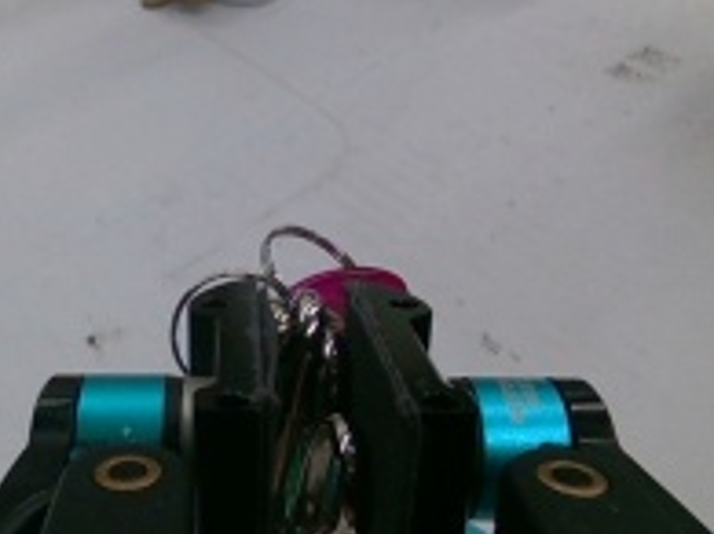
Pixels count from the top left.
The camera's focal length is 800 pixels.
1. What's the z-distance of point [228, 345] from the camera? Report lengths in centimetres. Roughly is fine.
9 centimetres
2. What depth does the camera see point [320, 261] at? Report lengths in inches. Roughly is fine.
12 inches
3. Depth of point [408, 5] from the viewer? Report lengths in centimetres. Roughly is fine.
47 centimetres
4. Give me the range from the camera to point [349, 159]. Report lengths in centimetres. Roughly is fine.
36 centimetres
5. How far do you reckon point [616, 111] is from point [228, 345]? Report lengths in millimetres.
386 millimetres
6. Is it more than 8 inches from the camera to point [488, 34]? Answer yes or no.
yes
